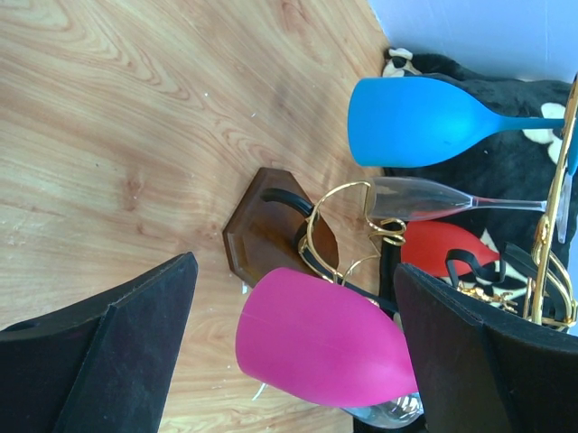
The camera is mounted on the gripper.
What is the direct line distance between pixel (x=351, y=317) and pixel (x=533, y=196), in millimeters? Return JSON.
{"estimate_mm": 475}
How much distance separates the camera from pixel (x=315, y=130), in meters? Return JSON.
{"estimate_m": 0.479}
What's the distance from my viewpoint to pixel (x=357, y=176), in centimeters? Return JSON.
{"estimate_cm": 58.5}
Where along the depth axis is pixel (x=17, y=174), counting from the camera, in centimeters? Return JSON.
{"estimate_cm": 22.2}
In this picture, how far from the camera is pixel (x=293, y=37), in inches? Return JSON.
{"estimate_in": 16.7}
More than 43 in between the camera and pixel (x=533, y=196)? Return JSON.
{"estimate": false}
